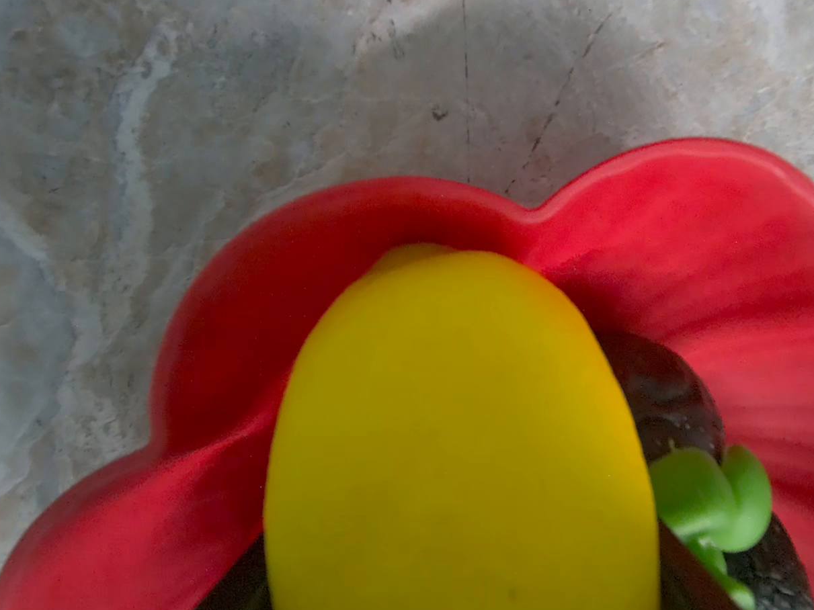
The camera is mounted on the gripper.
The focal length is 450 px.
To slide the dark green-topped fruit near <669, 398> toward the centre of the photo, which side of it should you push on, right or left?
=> Right
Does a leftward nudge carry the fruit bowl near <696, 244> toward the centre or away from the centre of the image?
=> Toward the centre
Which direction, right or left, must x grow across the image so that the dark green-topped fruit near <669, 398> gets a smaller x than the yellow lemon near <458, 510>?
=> Left
